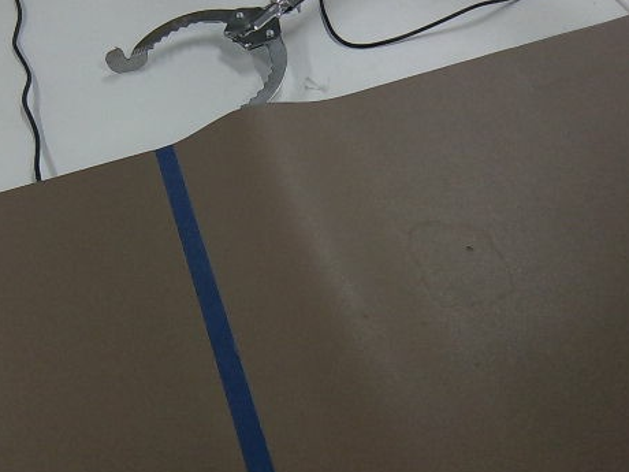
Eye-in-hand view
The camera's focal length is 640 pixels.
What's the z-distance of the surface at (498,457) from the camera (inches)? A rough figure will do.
around 10 in
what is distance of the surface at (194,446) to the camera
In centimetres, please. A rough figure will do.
around 25 cm
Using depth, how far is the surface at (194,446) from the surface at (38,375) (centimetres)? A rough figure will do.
around 8 cm
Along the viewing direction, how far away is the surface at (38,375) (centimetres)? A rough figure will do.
around 27 cm
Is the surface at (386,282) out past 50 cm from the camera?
no
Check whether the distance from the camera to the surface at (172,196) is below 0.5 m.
yes
